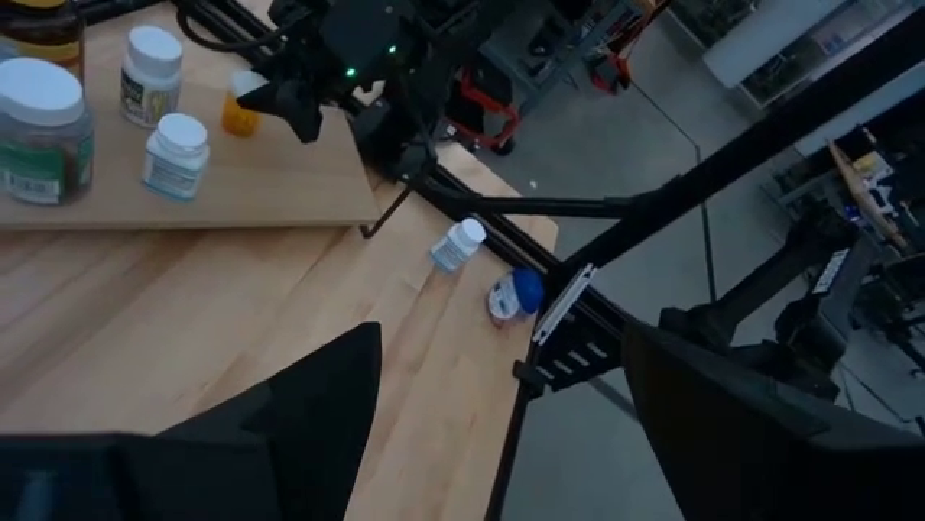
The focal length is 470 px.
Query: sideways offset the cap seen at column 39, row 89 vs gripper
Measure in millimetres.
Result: left: 323mm
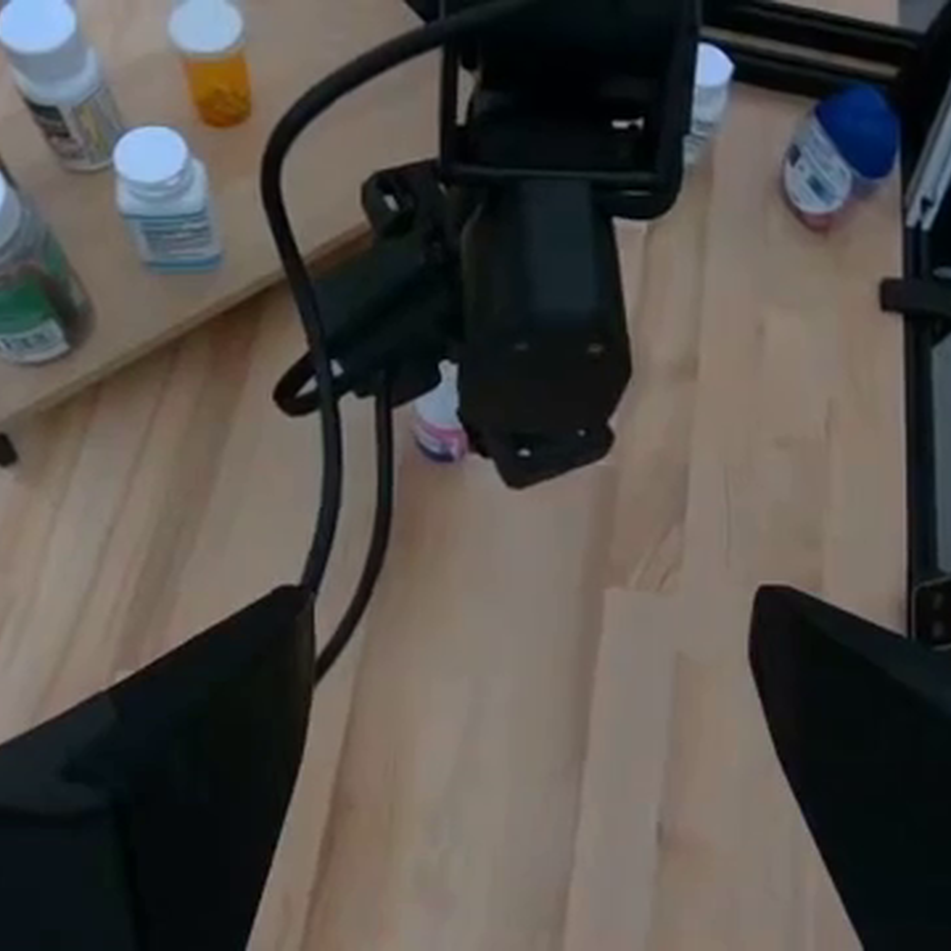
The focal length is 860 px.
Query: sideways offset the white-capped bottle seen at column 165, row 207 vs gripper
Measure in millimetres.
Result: left: 180mm
